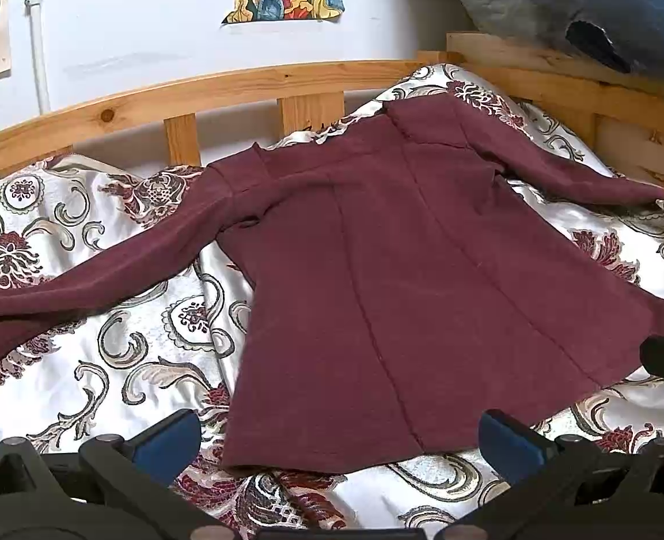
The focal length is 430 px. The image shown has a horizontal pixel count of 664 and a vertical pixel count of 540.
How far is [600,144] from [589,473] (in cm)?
70.2

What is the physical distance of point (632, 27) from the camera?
40.0 cm

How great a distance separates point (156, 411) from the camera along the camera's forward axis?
28.1cm

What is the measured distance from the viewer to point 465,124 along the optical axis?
1.887 feet

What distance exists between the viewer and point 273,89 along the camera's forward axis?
0.646m

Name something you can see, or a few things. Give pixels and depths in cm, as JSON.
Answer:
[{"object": "bed", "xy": [46, 350], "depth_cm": 30.9}]

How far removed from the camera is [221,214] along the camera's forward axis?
456 millimetres

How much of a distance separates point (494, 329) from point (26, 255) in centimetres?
46.3

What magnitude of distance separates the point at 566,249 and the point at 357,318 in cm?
24.7

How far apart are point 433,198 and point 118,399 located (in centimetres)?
40.0

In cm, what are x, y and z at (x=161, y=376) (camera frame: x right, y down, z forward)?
(-13.3, 8.0, 31.1)

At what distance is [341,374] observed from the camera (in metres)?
0.299

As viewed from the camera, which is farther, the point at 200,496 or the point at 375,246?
the point at 375,246

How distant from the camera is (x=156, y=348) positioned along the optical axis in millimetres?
335

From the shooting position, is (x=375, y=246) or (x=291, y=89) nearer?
(x=375, y=246)

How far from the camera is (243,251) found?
43.3cm

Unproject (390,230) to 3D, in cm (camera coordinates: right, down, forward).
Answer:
(6.2, -4.3, 46.3)

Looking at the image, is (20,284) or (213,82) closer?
(20,284)
